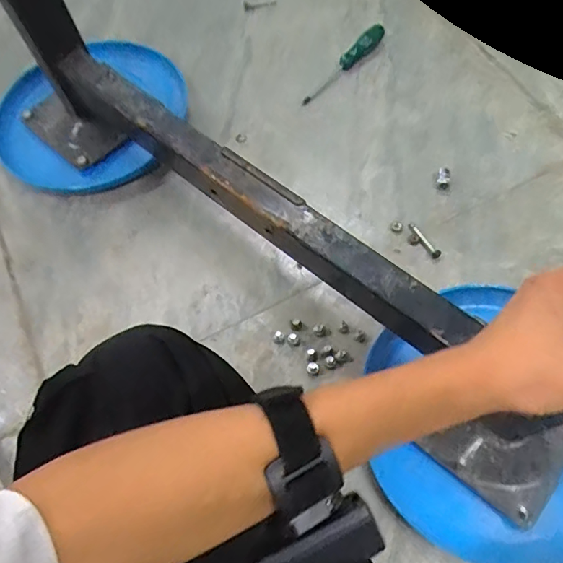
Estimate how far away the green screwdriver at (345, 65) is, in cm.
79.1
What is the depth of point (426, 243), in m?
0.648
